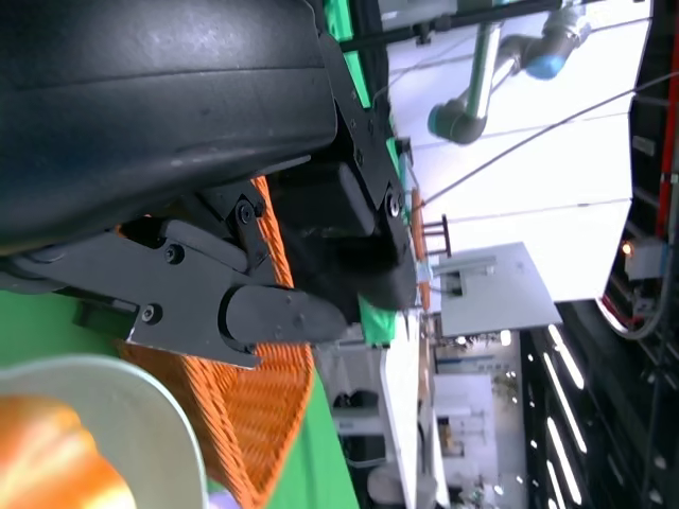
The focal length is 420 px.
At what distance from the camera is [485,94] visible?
125.9 cm

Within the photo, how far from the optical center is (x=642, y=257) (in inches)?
131.57

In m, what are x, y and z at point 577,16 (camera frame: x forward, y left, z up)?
(1.281, -0.723, 0.749)

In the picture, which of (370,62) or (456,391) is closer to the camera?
(370,62)

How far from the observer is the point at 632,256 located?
11.000 feet

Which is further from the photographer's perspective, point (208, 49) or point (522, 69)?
point (522, 69)

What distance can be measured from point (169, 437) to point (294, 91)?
0.768 ft

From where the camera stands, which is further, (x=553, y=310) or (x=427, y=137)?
(x=427, y=137)

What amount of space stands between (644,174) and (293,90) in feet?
13.86

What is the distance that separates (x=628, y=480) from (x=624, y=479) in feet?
0.25

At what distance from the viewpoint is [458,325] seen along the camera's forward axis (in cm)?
127.9

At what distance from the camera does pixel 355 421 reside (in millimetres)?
1212

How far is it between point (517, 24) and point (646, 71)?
258.6 cm

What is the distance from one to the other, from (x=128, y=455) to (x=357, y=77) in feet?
2.77

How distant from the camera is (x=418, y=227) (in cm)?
110.1

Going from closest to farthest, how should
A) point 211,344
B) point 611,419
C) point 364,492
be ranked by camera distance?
point 211,344 → point 364,492 → point 611,419

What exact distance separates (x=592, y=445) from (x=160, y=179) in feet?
19.83

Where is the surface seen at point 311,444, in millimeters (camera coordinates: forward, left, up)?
(624, 53, -286)

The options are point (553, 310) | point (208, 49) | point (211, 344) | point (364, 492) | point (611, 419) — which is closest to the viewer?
point (208, 49)

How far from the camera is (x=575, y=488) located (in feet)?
16.15

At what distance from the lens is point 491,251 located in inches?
60.63

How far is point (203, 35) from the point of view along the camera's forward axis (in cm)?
6.2

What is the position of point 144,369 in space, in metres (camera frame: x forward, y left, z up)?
(0.306, 0.150, -0.085)
